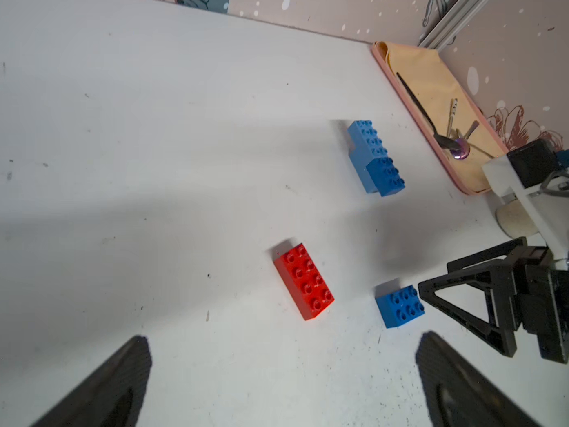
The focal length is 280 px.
1. Is the blue brick @ <401, 308> found to the left or right of the red lego brick @ <308, 289> in this wrist-cam image?
right
2. Looking at the gripper camera image, is the red lego brick @ <308, 289> wider than 5 cm? Reply YES or NO.
NO
